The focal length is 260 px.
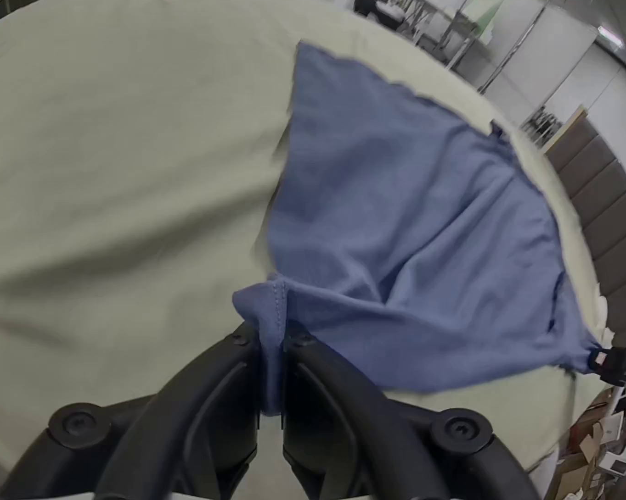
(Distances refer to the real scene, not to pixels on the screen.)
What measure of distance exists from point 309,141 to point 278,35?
10.48 inches

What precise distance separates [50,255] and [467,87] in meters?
1.202

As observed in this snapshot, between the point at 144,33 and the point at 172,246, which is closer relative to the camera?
the point at 172,246

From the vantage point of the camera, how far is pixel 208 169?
0.160 meters

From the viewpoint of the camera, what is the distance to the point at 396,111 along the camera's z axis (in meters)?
0.306

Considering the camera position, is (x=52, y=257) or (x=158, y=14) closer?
(x=52, y=257)

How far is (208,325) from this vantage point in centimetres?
12.5

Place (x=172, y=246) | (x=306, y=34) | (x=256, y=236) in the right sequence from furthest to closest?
1. (x=306, y=34)
2. (x=256, y=236)
3. (x=172, y=246)

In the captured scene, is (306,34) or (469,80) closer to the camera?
(306,34)

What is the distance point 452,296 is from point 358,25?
75.0 centimetres

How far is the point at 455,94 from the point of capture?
57.8cm

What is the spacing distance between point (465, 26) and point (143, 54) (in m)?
3.984

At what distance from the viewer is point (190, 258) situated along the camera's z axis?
0.441 ft

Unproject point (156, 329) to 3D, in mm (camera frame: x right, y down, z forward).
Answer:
(-76, 43, 112)

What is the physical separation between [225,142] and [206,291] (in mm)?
112

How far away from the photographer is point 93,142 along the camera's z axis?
12.9 centimetres

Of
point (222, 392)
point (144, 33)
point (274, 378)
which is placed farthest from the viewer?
point (144, 33)

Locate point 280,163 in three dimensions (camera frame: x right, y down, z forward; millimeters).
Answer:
(-24, -64, 186)

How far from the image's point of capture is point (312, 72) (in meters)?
0.271

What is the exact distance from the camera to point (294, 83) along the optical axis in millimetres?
250

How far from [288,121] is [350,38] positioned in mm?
419

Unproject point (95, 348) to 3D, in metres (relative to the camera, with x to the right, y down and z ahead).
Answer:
(-0.103, 0.054, 0.093)

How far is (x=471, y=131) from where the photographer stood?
396 millimetres
